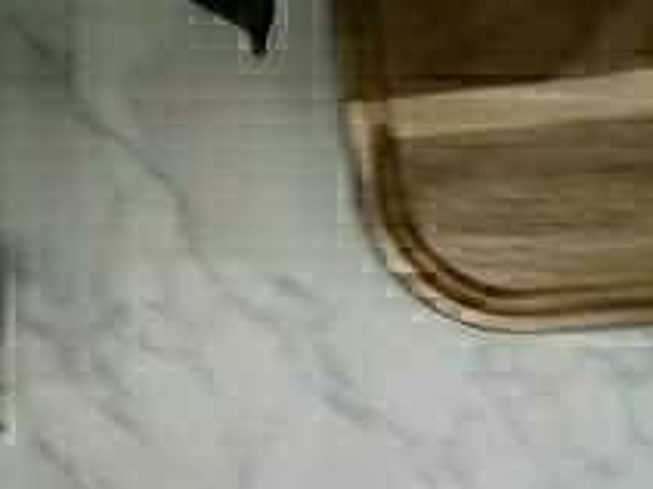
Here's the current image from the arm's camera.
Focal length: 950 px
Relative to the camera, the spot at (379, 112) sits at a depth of 13.7 inches.
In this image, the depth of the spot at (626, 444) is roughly 14.2 inches.
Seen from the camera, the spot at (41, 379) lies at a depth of 14.6 inches.
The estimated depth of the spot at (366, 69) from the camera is 13.7 inches.
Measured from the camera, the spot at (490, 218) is 13.7 inches away.
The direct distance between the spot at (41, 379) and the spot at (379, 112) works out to 6.5 inches.
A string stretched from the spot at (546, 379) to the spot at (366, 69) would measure 5.3 inches.
